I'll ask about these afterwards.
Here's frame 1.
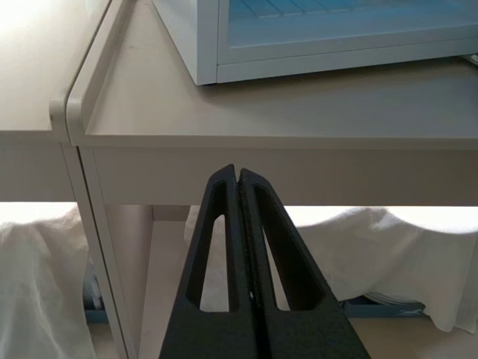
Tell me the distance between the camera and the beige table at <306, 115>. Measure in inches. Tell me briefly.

Approximately 17.9 inches.

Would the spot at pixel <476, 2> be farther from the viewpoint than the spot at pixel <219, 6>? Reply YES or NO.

YES.

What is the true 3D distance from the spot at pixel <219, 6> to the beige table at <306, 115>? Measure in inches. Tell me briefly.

I'd say 5.4 inches.

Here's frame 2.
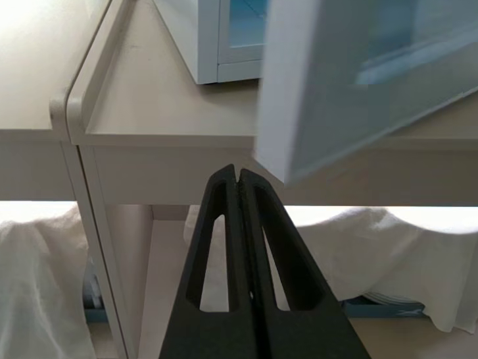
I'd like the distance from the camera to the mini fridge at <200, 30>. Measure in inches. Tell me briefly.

It's 16.6 inches away.

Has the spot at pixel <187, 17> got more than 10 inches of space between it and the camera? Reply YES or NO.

YES.

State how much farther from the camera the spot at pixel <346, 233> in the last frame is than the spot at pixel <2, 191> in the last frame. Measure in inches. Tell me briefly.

by 10.1 inches

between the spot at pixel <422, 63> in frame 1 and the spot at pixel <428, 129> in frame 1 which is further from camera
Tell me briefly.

The spot at pixel <422, 63> in frame 1, it's more distant.

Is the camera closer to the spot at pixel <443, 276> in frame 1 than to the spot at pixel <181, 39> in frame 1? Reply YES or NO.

NO.

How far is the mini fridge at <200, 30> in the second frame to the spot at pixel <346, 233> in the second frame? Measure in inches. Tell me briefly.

Close to 16.8 inches.

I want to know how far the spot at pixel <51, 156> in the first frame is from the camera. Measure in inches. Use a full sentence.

The spot at pixel <51, 156> in the first frame sits about 16.8 inches away.

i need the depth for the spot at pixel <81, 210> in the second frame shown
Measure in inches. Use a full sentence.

The spot at pixel <81, 210> in the second frame shown sits about 19.2 inches away.

